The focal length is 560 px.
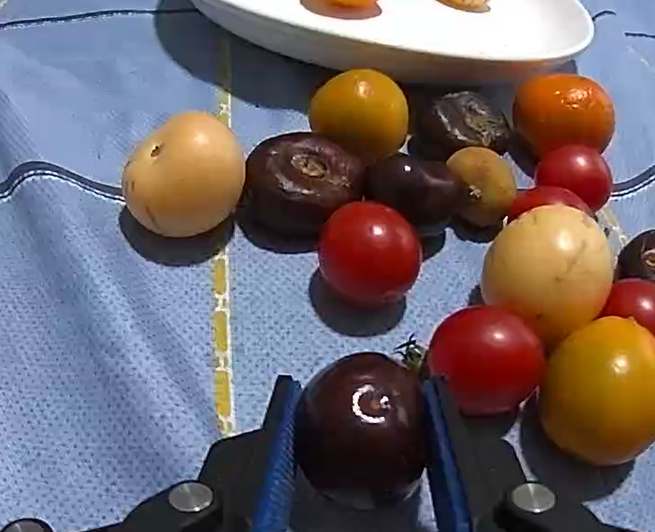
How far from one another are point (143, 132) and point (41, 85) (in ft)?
0.225

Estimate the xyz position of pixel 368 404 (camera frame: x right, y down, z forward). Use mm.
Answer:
(8, 26, 103)

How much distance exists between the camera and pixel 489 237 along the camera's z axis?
19.5cm

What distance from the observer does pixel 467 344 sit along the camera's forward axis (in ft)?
0.440

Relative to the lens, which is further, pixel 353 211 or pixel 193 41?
pixel 193 41

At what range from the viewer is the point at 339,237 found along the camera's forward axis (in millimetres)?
155

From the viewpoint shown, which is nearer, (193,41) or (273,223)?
(273,223)

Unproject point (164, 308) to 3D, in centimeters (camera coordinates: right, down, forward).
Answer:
(-4.8, 1.3, 15.9)

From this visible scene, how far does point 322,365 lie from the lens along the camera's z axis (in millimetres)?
154

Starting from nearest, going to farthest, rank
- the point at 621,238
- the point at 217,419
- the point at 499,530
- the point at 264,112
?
1. the point at 499,530
2. the point at 217,419
3. the point at 621,238
4. the point at 264,112

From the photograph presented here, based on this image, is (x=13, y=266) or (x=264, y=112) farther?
(x=264, y=112)

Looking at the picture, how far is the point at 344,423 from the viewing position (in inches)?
3.99

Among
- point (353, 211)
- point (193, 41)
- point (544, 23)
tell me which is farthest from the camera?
point (544, 23)

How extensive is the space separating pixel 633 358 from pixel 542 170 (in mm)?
100

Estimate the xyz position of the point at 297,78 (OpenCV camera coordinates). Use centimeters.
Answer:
(-1.5, -8.9, 25.4)

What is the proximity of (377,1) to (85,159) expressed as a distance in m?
0.209

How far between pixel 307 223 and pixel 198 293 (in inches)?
1.63

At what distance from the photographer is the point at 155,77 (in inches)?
9.73

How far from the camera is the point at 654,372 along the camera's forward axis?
12.1cm

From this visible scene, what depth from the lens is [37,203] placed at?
0.175 m

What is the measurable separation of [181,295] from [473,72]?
0.504 ft

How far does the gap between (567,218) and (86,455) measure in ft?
0.474

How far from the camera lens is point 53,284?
0.158 m
